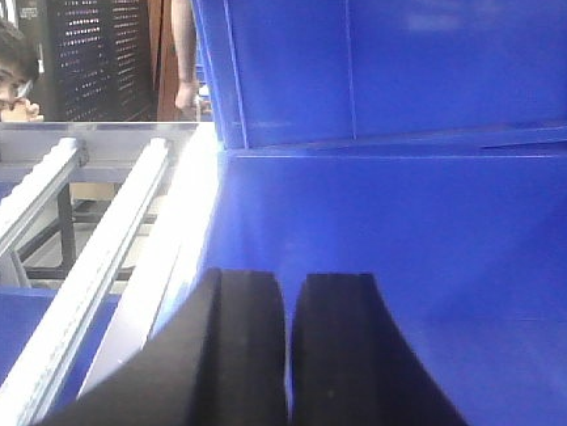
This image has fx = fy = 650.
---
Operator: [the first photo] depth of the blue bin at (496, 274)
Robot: Maybe 61 cm.
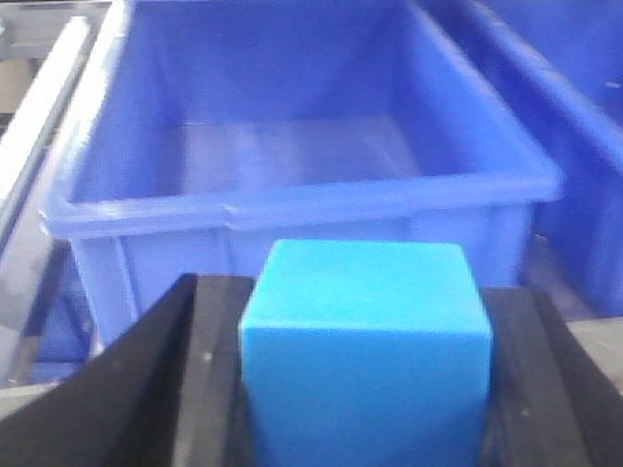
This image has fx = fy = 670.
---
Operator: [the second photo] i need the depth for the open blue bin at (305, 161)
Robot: I'd estimate 83 cm.
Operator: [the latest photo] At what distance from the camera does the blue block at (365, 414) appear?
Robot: 10 cm from the camera.
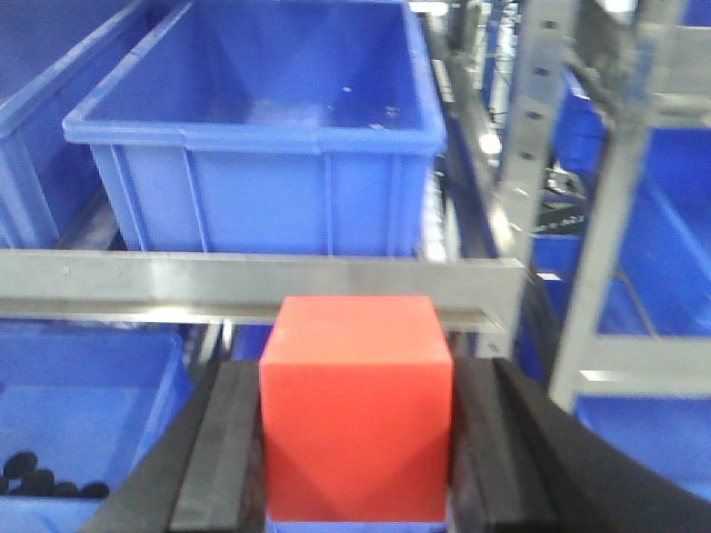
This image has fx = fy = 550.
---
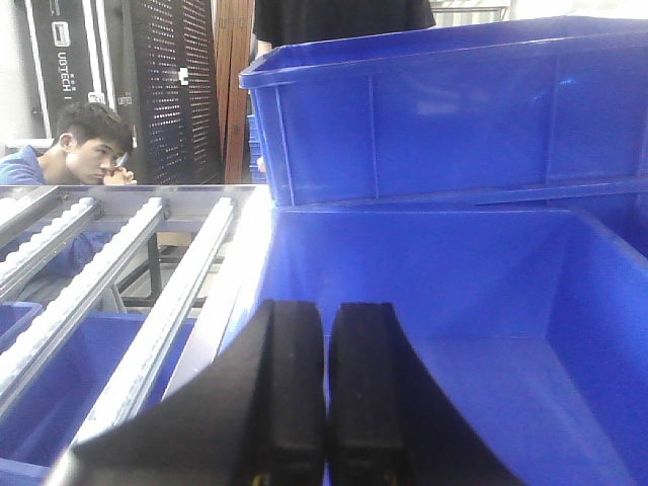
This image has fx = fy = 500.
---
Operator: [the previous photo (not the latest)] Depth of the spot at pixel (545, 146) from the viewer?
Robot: 67 cm or so.
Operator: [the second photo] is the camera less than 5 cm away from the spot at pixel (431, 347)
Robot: Nope.
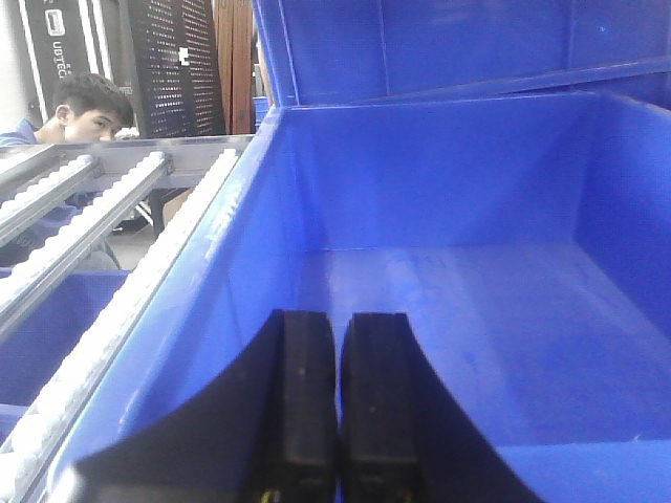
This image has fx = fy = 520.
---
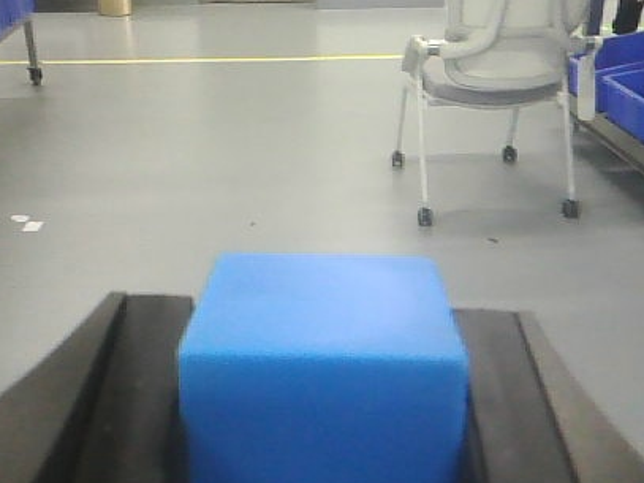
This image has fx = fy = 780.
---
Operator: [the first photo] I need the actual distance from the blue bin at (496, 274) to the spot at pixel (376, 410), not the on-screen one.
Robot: The distance is about 55 cm.
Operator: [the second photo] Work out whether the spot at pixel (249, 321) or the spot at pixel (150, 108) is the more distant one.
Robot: The more distant is the spot at pixel (150, 108).
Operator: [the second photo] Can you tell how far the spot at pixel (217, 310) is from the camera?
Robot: Roughly 11 cm.
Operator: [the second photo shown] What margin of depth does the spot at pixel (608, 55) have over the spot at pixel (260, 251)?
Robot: Approximately 44 cm.
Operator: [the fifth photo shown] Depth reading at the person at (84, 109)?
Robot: Around 141 cm.
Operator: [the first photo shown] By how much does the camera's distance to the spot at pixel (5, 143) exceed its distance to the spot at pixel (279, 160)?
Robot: Just about 46 cm.
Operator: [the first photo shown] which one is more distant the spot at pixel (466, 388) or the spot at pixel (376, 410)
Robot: The spot at pixel (466, 388) is further away.
